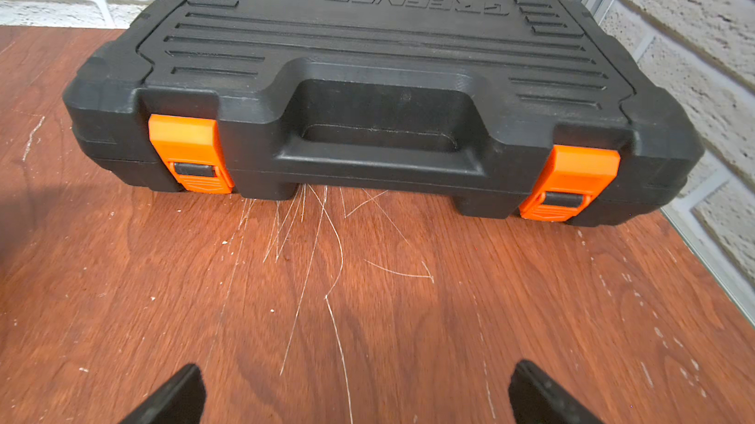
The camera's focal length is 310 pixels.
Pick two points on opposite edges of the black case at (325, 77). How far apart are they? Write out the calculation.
True size ≈ 33.6 cm
Edge pixels: (89, 58), (682, 108)
Apparent size = √((682 - 89)² + (108 - 58)²) = 595 px
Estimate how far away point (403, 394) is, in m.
0.152
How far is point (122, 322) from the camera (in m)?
0.164
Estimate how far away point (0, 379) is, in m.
0.146
